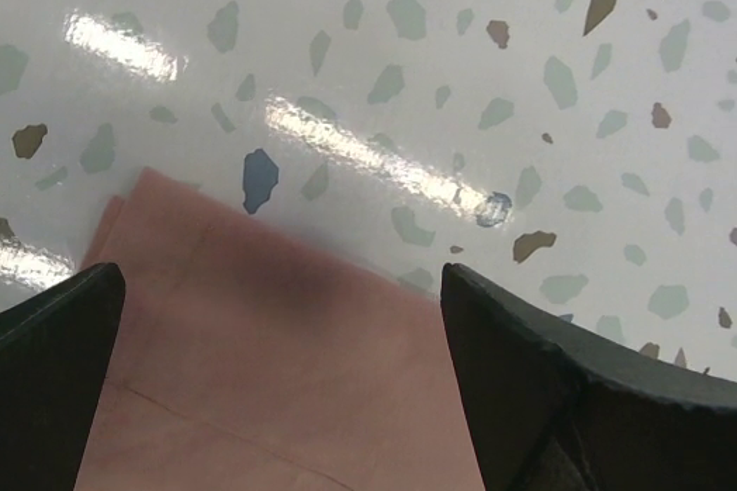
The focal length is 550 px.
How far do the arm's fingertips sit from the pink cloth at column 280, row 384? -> 64 millimeters
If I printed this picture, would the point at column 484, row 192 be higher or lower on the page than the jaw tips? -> higher
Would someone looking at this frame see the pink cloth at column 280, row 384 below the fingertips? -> yes
